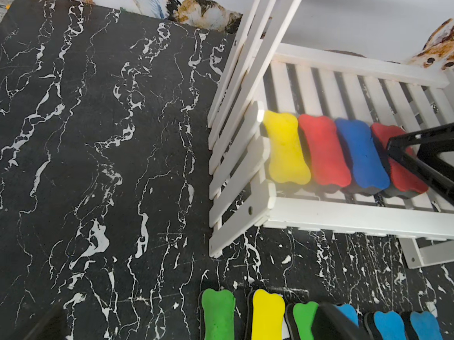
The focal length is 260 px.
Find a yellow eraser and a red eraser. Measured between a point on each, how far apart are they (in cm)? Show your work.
Yellow eraser: at (289, 169), depth: about 22.1 cm
Red eraser: at (331, 174), depth: about 22.5 cm
Gap across the image: about 3.7 cm
Depth gap = 22.5 - 22.1 = 0.4 cm
Straight-line distance = sqrt(gap across the image^2 + depth gap^2) = sqrt(3.7^2 + 0.4^2) = 3.7 cm
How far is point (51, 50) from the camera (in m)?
0.44
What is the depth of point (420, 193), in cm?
24.1
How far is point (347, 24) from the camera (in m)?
0.53
